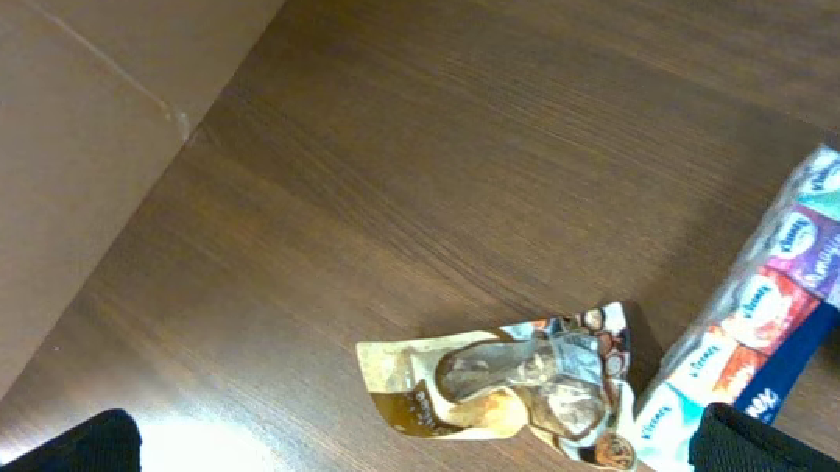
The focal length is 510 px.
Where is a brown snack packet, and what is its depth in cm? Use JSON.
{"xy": [463, 387], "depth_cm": 39.3}
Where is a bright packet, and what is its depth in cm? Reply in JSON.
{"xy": [837, 218], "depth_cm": 35.1}
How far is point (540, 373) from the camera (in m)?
0.379
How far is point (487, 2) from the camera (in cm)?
54.6
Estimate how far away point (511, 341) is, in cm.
42.8
